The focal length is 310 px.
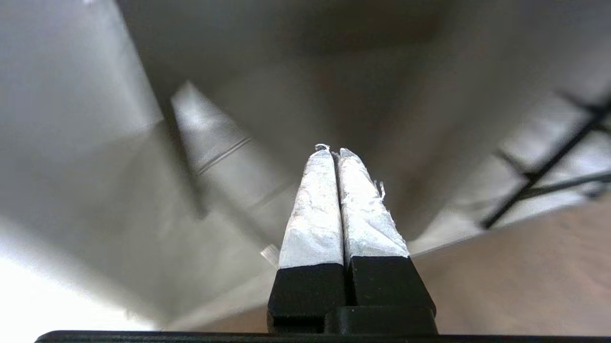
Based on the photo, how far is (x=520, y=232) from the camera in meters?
0.874

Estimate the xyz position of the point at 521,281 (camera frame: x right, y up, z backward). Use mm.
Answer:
(560, -279, -792)

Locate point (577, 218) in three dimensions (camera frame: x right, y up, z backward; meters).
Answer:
(0.817, -0.133, -0.918)

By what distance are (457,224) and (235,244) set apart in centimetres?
61.4

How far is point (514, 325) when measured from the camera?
730mm

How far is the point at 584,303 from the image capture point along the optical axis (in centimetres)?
77.5

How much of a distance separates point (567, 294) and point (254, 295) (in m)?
0.793

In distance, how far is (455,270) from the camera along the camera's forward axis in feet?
2.614

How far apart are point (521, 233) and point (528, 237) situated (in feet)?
0.070

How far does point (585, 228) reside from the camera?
35.38 inches

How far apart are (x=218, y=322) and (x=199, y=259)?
0.509 feet

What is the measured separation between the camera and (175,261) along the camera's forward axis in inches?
29.20

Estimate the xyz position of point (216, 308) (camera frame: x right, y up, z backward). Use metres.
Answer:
(-0.198, -0.301, -0.693)

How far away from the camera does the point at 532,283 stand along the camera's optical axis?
0.793 m

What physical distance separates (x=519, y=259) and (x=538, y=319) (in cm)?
15.0

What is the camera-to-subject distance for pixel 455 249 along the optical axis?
827 mm

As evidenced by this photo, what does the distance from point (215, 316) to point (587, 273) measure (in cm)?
96.6

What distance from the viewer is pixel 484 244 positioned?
2.767ft
